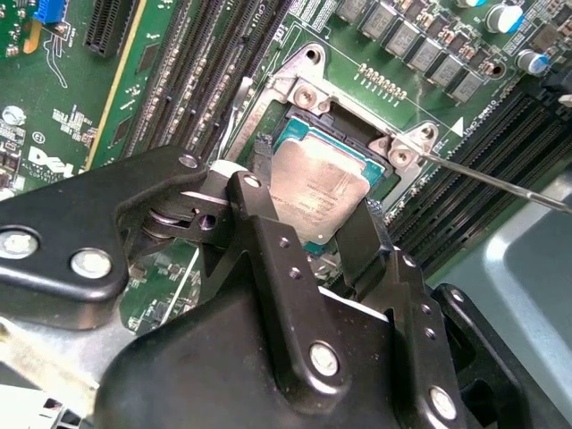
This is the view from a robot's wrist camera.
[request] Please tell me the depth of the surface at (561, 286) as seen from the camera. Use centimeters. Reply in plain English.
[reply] It's about 13.8 cm away.
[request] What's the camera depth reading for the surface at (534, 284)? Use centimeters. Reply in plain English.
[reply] The depth is 14.7 cm.
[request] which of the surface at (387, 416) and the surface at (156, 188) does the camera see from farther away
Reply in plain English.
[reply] The more distant is the surface at (156, 188).
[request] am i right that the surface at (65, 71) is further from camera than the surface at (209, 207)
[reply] Yes
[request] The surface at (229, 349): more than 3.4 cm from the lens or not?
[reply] Yes
